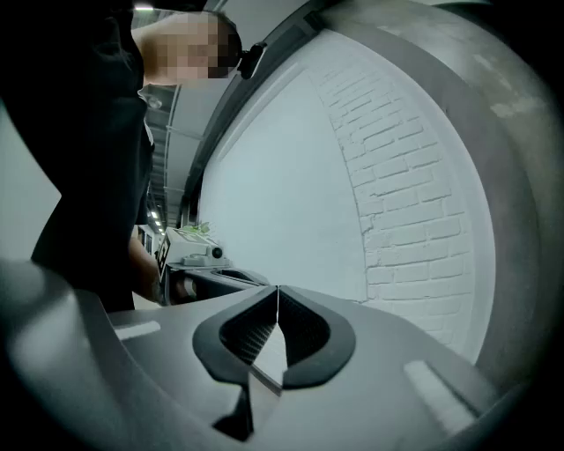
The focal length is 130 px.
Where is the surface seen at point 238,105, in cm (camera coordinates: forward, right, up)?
(131.9, -57.1, 151.2)

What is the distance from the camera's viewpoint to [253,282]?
0.120m

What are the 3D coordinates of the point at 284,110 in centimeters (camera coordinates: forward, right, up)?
(78.4, 0.7, 80.9)

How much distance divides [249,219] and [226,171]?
2.716 ft

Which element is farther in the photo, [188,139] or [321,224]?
[188,139]

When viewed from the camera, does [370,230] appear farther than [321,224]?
No

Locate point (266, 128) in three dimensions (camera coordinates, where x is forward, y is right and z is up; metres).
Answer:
(0.914, -0.131, 0.753)

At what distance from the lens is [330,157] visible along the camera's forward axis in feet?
1.800

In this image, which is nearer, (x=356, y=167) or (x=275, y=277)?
(x=356, y=167)

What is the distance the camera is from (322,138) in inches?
22.59

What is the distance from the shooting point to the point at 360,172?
1.497 feet

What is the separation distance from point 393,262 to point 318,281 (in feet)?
1.040

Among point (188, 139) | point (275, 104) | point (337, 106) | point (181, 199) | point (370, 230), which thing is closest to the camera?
point (370, 230)

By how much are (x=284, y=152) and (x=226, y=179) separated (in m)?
0.867

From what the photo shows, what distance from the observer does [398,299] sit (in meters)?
0.336

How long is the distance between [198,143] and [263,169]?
143.5 centimetres

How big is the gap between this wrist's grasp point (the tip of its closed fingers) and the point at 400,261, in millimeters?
471

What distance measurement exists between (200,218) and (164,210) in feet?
8.290

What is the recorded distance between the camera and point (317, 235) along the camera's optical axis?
1.896 feet

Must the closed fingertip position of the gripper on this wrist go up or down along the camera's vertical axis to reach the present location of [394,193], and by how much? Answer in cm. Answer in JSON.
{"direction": "up", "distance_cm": 15.7}

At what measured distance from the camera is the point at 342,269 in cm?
49.2

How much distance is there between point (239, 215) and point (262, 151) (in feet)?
1.800

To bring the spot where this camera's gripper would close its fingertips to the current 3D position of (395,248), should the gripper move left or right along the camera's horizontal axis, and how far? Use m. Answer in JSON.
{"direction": "right", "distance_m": 0.383}

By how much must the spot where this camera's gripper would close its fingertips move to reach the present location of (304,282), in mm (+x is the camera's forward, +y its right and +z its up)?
(506, 110, -233)

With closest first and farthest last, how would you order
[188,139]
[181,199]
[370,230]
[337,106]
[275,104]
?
[370,230] < [337,106] < [275,104] < [188,139] < [181,199]

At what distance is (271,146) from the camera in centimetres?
84.5

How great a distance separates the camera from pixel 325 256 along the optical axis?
545 millimetres
